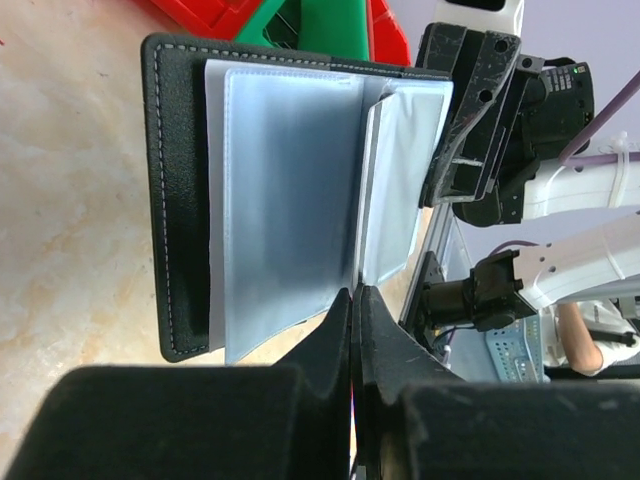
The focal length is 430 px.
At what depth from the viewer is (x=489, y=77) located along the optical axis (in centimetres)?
24.3

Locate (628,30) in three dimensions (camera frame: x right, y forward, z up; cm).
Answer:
(45.2, 58.8, 30.8)

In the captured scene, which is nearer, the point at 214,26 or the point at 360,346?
the point at 360,346

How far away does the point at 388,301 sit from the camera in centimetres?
52.7

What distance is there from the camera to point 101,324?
22.3 cm

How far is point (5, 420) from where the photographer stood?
7.22 inches

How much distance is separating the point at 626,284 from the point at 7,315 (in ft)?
2.827

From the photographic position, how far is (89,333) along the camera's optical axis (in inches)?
8.54

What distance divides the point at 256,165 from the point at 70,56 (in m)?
0.169

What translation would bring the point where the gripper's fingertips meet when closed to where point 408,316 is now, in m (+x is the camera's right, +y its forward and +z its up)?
(0.103, 0.415, -0.082)

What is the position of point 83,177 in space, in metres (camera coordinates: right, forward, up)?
(-0.119, 0.228, 0.032)

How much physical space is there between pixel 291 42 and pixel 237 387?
426 millimetres

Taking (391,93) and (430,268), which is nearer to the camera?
(391,93)

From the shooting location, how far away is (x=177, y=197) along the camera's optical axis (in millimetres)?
125

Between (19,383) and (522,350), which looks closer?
(19,383)

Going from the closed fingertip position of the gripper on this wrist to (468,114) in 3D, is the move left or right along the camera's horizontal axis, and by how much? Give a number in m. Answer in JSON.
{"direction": "right", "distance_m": 0.070}

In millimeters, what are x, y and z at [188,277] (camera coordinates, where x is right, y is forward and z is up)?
(-39, 135, -11)

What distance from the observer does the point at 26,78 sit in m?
0.214

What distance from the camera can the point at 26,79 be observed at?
0.700ft

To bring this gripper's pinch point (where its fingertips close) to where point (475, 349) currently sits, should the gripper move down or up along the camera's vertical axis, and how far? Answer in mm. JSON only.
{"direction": "down", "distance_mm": 197}

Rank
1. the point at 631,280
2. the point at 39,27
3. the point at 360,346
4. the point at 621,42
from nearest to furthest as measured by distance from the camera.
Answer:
the point at 360,346, the point at 39,27, the point at 621,42, the point at 631,280

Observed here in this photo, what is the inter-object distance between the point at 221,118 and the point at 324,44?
1.066 ft

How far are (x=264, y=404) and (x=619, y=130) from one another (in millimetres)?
821

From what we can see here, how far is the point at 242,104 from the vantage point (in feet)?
0.389

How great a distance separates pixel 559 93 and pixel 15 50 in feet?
1.097

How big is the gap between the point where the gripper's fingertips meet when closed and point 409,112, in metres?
0.079

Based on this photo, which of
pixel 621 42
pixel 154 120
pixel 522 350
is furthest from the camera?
pixel 522 350
